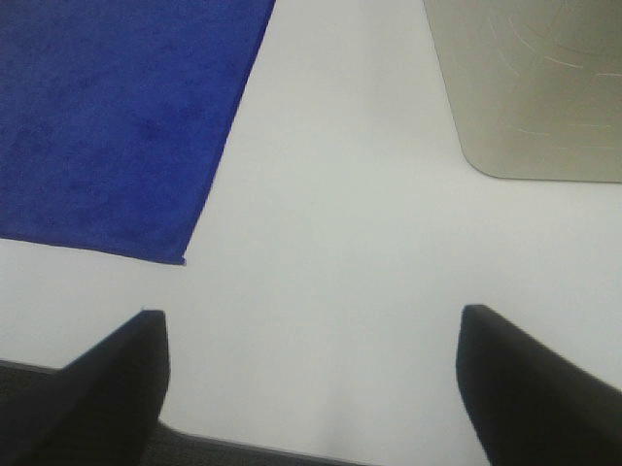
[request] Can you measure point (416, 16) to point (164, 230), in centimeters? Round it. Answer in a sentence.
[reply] The segment joining point (416, 16) and point (164, 230) has a length of 35 centimetres.
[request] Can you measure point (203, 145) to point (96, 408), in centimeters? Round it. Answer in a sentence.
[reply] The segment joining point (203, 145) and point (96, 408) has a length of 34 centimetres.
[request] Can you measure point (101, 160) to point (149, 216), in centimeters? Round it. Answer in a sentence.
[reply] The segment joining point (101, 160) and point (149, 216) has a length of 7 centimetres.
